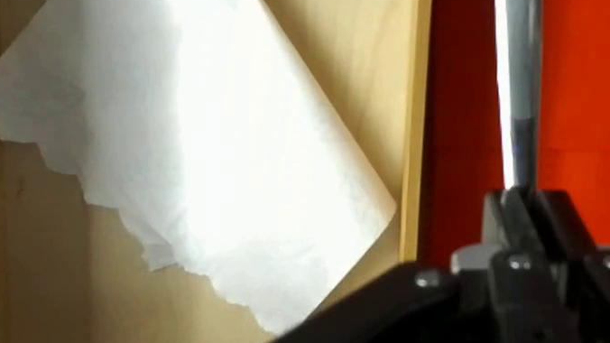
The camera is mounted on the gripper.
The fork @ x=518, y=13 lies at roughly 161 millimeters from the camera.
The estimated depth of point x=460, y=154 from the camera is 322 millimeters.
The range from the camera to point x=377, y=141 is 337 millimeters.
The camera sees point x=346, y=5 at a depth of 329 millimeters.
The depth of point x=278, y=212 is 340 millimeters.
